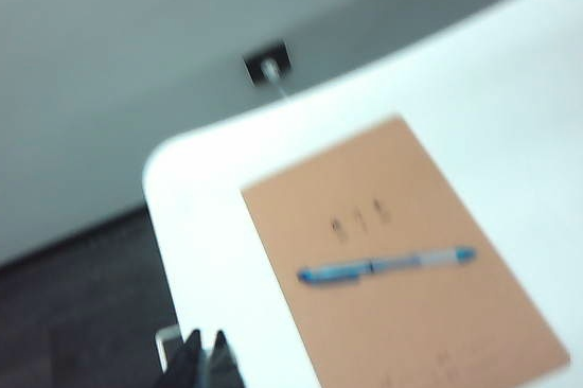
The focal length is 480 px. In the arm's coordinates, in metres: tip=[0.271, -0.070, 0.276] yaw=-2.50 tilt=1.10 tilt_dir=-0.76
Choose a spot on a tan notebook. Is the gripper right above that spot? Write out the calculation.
Tan notebook: pixel (449, 335)
Going straight down, the gripper lands: below the image
Gap right in the image ≈ 0.070 m
Gap up in the image ≈ 0.070 m
Image right, in the arm's axes = (cos(yaw), sin(yaw)) = (cos(-2.50), sin(-2.50)) = (-0.801, -0.598)
Image up, in the arm's axes = (-sin(yaw), cos(yaw)) = (0.598, -0.801)
Move = gap right * image right + gap up * image up = 0.070 * (-0.801, -0.598) + 0.070 * (0.598, -0.801) = (-0.014, -0.098) m
New position = tip + move = (0.271, -0.070) + (-0.014, -0.098) = (0.257, -0.168) m
Length of the move = sqrt((-0.014)^2 + (-0.098)^2) = 0.099 m
Lined up (within 0.02 m)? 0.099 >= 0.02, so no
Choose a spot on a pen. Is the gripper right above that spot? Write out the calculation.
Pen: pixel (339, 271)
Going straight down, the gripper lands: below the image
Gap right in the image ≈ -0.012 m
Gap up in the image ≈ 0.125 m
Image right, in the arm's axes = (cos(yaw), sin(yaw)) = (cos(-2.50), sin(-2.50)) = (-0.801, -0.598)
Image up, in the arm's axes = (-sin(yaw), cos(yaw)) = (0.598, -0.801)
Move = gap right * image right + gap up * image up = -0.012 * (-0.801, -0.598) + 0.125 * (0.598, -0.801) = (0.084, -0.093) m
New position = tip + move = (0.271, -0.070) + (0.084, -0.093) = (0.355, -0.163) m
Length of the move = sqrt(0.084^2 + (-0.093)^2) = 0.125 m
Lined up (within 0.02 m)? 0.125 >= 0.02, so no
